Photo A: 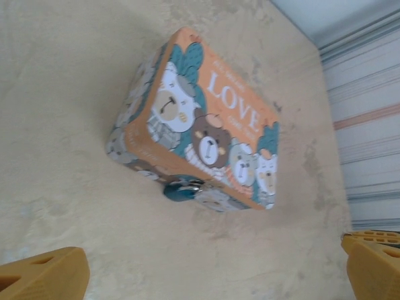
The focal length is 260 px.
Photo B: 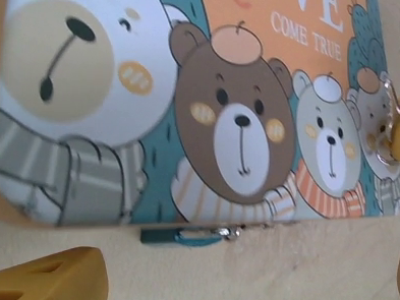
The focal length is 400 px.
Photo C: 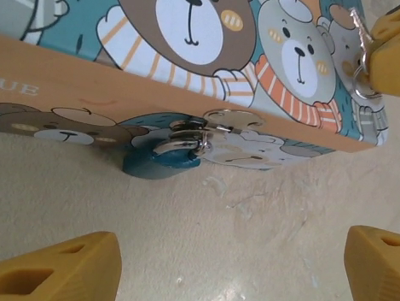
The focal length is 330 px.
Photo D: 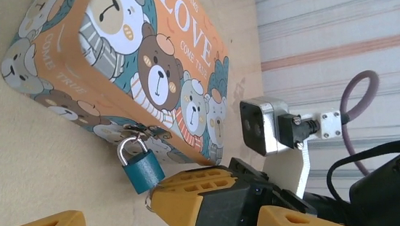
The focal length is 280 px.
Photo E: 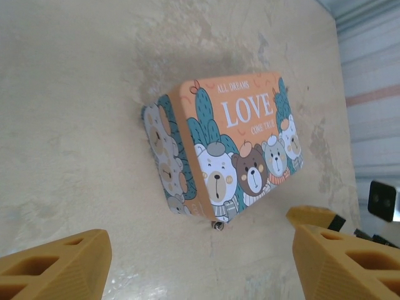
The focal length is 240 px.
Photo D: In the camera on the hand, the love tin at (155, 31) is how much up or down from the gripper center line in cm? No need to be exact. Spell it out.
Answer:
up by four centimetres
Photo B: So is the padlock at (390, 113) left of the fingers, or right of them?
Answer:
right
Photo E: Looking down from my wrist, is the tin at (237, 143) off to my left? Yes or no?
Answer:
no
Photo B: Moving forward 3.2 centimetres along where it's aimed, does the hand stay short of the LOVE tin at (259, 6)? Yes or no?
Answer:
yes
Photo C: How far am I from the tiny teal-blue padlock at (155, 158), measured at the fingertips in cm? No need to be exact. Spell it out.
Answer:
five centimetres
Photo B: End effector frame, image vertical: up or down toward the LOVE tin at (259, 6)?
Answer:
up
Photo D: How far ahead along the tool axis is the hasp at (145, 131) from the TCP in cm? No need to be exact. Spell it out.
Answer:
ten centimetres
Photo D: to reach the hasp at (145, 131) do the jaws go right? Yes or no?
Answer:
no
